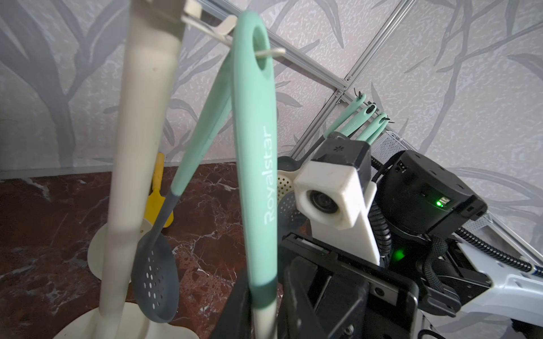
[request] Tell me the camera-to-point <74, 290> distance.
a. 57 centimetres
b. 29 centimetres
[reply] b.
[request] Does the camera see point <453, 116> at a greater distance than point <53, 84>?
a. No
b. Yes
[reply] b.
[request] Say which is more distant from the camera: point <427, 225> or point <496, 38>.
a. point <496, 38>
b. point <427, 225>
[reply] a.
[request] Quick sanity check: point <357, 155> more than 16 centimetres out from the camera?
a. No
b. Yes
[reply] a.
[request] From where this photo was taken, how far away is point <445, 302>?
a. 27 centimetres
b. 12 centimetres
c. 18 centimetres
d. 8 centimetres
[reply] c.
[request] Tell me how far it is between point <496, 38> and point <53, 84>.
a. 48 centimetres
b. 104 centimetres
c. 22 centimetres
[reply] b.
